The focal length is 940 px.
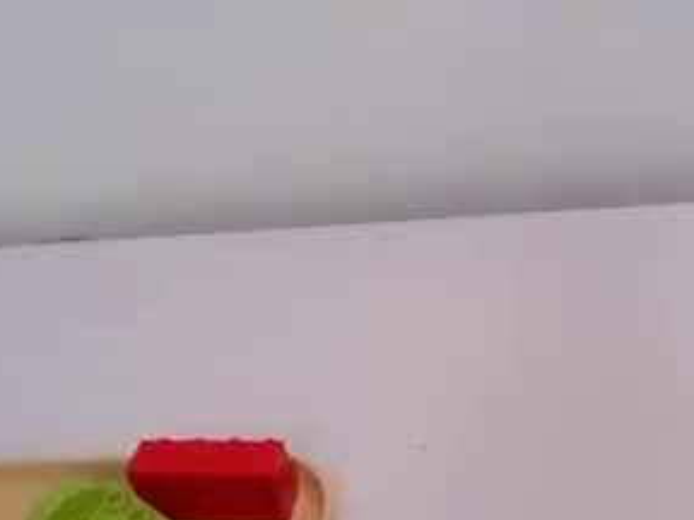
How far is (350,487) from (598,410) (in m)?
0.117

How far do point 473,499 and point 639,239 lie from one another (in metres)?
0.204

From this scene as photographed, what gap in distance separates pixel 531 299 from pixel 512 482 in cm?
12.7

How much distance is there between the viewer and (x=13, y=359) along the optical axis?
53.0cm

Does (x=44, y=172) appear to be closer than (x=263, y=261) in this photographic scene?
No

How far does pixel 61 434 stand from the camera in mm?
471

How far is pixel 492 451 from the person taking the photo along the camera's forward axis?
1.336 feet

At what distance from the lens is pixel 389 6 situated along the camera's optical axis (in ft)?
1.728

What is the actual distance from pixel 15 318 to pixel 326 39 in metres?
0.237

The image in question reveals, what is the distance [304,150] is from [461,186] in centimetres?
9.8

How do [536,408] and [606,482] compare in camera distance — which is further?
[536,408]

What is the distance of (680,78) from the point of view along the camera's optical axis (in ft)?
1.715

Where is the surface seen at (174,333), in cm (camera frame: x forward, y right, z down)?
(52.2, -9.1, 4.1)

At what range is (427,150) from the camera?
0.574 metres

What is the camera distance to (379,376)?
462 mm

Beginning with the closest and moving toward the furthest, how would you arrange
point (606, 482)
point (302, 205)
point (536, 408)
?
point (606, 482), point (536, 408), point (302, 205)

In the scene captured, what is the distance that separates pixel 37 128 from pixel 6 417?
0.646 ft

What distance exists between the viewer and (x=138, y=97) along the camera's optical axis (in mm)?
583

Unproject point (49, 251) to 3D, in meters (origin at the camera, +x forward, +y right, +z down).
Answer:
(0.617, -0.183, -0.004)

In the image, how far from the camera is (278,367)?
0.482 m

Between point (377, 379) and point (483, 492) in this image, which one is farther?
point (377, 379)

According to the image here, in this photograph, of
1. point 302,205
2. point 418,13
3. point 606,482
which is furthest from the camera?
point 302,205

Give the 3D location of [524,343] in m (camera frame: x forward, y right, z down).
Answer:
(0.463, 0.089, 0.042)
